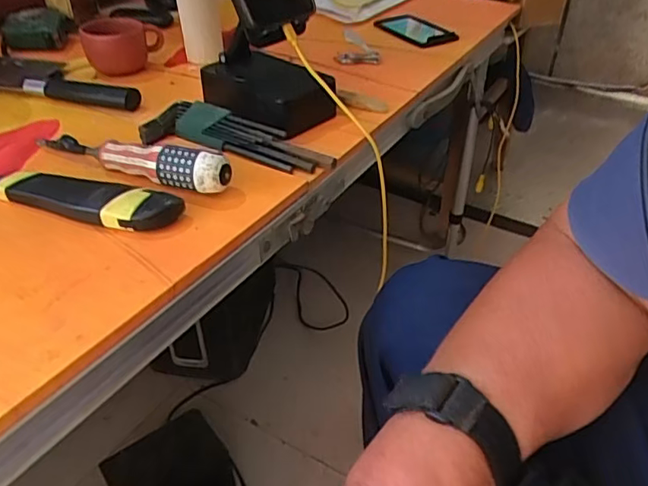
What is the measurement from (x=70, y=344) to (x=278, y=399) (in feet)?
2.283

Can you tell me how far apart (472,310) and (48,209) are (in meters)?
0.304

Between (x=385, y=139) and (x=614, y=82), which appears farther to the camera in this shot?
(x=614, y=82)

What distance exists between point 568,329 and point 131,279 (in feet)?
0.845

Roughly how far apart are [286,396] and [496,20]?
68.8 centimetres

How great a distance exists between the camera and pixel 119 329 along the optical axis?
12.73 inches

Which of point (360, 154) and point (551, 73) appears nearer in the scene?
point (360, 154)

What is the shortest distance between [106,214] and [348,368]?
700 mm

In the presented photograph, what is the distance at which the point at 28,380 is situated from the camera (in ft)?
0.952

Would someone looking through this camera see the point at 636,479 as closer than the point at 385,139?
Yes

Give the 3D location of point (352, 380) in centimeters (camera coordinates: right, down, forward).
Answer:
(5.2, 24.8, 100.1)

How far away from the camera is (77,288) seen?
346 millimetres

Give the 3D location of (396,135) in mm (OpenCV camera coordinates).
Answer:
(78, -115, 596)

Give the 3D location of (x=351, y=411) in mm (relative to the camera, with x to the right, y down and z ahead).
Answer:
(48, 295, 974)

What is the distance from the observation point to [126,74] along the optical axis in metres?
0.621

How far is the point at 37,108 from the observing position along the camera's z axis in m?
0.549

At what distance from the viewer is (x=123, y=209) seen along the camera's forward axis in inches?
15.02

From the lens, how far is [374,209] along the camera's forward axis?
1.418 metres

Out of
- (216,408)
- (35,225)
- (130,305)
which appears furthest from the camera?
(216,408)

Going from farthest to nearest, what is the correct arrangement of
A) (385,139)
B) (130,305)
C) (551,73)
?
1. (551,73)
2. (385,139)
3. (130,305)

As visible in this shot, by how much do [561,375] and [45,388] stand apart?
0.854 ft

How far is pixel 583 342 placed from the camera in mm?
283

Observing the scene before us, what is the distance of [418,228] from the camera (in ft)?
4.164
